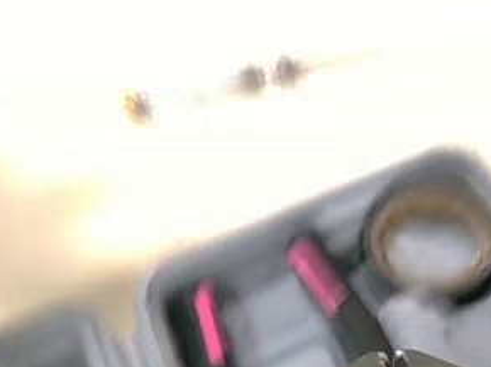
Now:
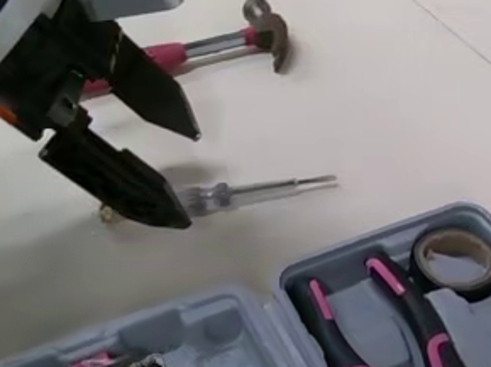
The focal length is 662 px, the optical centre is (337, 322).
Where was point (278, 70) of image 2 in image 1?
out of view
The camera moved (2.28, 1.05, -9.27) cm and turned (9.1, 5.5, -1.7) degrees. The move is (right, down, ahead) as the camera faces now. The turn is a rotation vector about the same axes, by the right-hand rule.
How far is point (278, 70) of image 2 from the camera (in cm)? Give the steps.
Same point in image 1: out of view, so can't triangulate
Depth by eye ~ 45.8 cm
